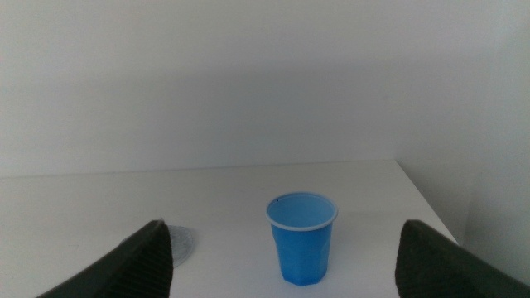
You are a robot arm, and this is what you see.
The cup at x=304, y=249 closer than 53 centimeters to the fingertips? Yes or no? yes
